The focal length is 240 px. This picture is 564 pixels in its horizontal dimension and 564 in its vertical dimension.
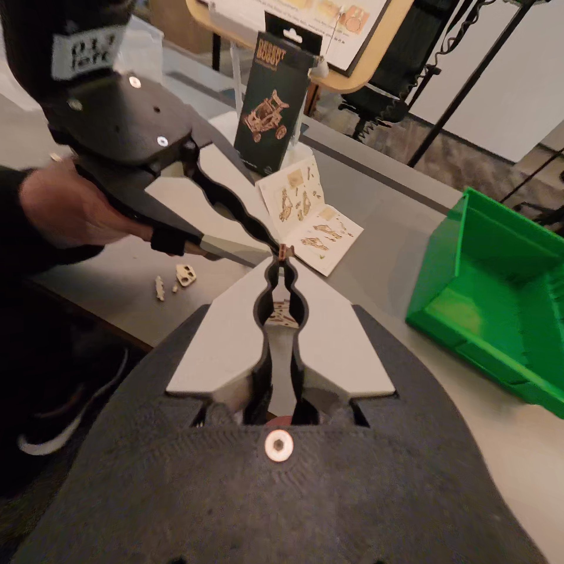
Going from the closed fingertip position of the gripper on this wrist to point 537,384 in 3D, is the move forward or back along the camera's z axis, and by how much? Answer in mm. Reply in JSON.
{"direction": "forward", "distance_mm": 112}

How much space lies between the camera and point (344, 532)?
0.128 feet

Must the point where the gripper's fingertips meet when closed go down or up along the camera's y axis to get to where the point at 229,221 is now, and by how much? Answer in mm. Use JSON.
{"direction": "up", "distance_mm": 24}

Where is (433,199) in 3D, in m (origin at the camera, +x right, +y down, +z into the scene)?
(0.385, -0.209, 0.602)

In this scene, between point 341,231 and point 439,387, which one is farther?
point 341,231

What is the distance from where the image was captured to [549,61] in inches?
113.78

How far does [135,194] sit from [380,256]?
37.3 cm

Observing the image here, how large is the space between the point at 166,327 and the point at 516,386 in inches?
15.90

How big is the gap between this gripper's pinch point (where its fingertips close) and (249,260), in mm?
25

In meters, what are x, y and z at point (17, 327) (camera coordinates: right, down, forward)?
(-0.263, 0.045, 0.235)

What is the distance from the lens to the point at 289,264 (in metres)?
0.123

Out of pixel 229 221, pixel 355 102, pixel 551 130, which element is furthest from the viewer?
pixel 551 130

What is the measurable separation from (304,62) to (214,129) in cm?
27.9

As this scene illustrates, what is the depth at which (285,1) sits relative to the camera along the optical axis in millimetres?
372

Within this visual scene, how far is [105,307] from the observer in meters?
0.238

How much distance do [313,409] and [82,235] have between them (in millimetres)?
250

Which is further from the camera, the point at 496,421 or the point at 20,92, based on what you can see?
the point at 20,92

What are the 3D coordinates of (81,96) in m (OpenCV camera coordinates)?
(-0.110, -0.102, 0.129)

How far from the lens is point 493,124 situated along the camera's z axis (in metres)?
3.462

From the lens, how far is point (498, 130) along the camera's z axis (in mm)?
3493

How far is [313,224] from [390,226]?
7.14 inches

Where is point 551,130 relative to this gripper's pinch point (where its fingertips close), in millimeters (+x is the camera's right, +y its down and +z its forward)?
(3755, -2097, 3141)

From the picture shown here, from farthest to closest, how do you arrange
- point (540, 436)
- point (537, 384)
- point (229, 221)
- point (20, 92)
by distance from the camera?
point (20, 92) > point (540, 436) > point (537, 384) > point (229, 221)

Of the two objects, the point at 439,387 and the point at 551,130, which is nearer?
the point at 439,387

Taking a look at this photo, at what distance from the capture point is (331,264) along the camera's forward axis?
357 millimetres

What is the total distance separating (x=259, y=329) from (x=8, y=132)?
0.520 meters

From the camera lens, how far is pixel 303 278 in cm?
11.1
